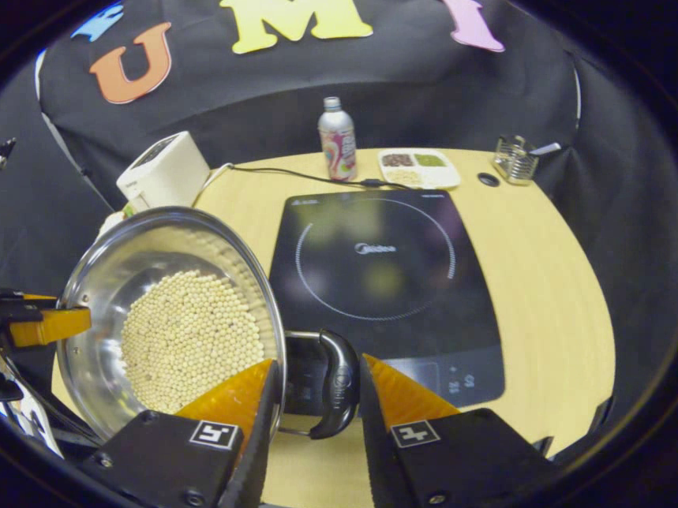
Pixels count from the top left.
(1) If I'm looking through this camera, how far away is the surface at column 273, row 135?
A: 0.310 m
B: 0.630 m
C: 0.152 m
Solution: B
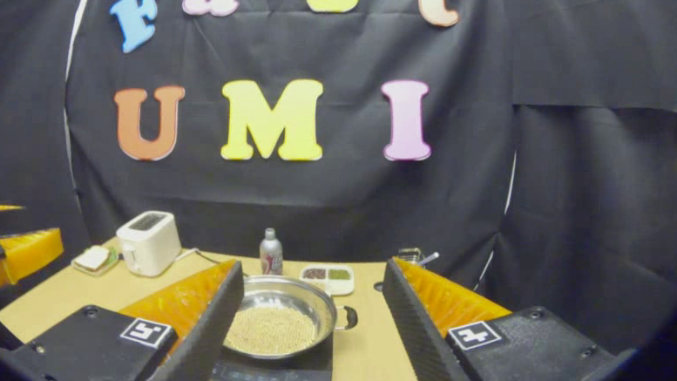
(2) If I'm looking through this camera, how far away is the surface at column 222, row 213?
A: 0.301 m
B: 1.695 m
C: 0.953 m
D: 0.536 m
Solution: C
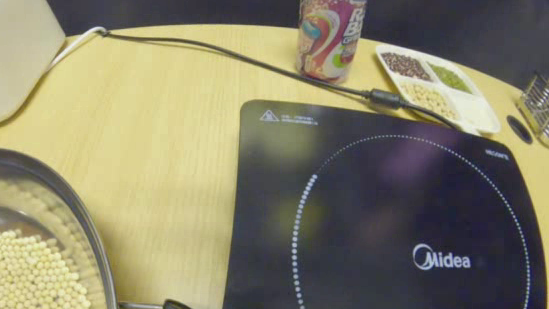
(3) If I'm looking through this camera, how far away is the surface at column 408, row 122?
A: 0.429 m
B: 0.175 m
C: 0.274 m
D: 0.112 m
Solution: C
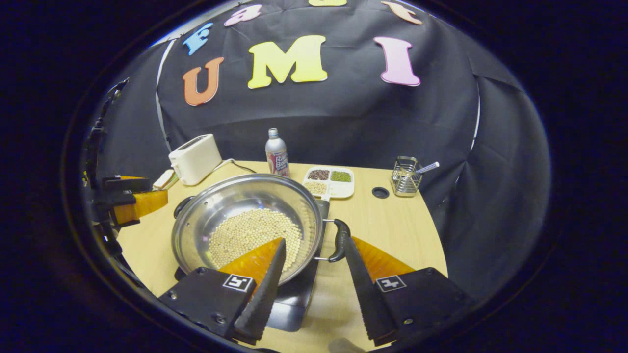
(4) If I'm looking through this camera, how far away is the surface at column 282, row 256?
A: 0.119 m
B: 0.169 m
Solution: A
